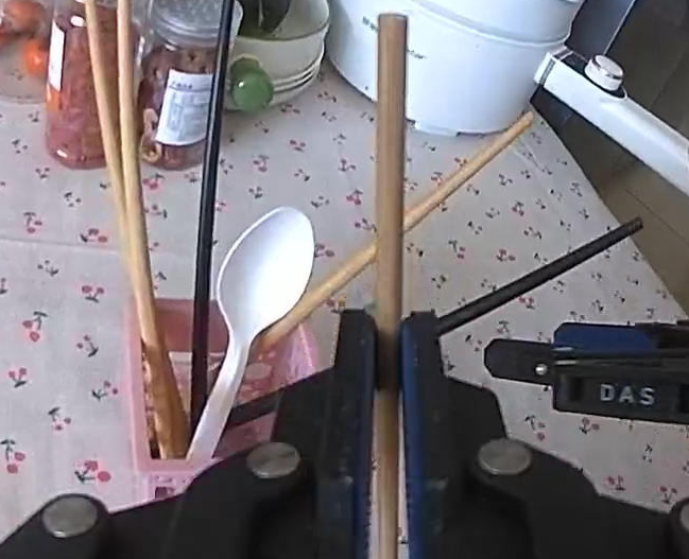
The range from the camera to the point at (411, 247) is 45.3 cm.
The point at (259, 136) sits 47.8 cm from the camera.
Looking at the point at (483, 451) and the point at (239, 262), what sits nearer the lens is the point at (483, 451).
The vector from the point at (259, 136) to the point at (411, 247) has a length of 14.1 cm.
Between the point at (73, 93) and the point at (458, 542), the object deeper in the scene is the point at (73, 93).
